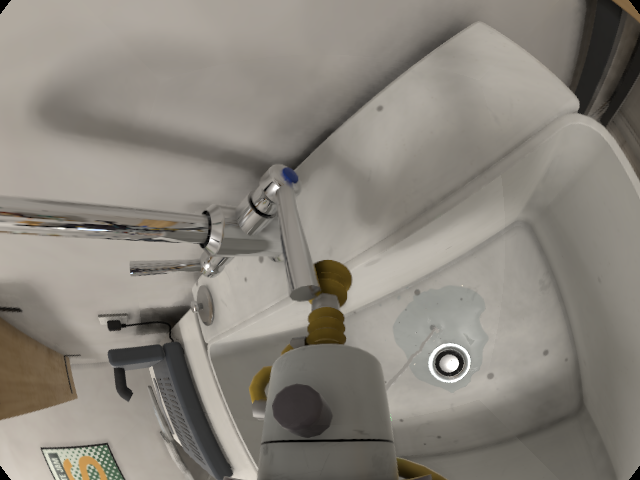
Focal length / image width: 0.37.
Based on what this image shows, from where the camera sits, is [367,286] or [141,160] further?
[367,286]

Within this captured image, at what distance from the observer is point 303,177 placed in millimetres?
216

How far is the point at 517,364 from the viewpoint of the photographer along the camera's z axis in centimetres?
28.6

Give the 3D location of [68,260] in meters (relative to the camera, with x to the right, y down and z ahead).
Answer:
(-0.343, 0.028, 0.189)

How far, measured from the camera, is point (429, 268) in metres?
0.360

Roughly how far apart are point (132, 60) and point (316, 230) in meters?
0.195

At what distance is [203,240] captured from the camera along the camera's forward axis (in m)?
0.161

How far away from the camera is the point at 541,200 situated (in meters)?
0.202

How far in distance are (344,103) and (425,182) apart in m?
0.108

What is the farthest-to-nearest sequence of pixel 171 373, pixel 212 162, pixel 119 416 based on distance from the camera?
1. pixel 119 416
2. pixel 171 373
3. pixel 212 162

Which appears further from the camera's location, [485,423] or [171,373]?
[171,373]

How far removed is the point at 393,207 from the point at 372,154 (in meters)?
0.046

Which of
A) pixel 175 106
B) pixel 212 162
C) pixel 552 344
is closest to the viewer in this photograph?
pixel 175 106

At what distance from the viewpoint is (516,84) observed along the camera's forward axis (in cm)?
9.6

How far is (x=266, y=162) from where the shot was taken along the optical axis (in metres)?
0.225

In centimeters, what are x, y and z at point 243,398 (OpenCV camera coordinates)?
(-13.7, 28.4, 34.1)

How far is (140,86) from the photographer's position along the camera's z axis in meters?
0.100

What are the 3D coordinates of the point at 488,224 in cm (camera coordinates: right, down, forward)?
(20.3, -1.9, 23.4)

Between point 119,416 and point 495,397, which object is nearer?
point 495,397

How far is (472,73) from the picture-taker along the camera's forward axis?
0.380 ft

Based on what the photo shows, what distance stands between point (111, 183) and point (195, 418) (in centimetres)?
52.8

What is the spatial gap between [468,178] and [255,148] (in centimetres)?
17.8

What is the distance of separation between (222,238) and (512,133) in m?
0.212
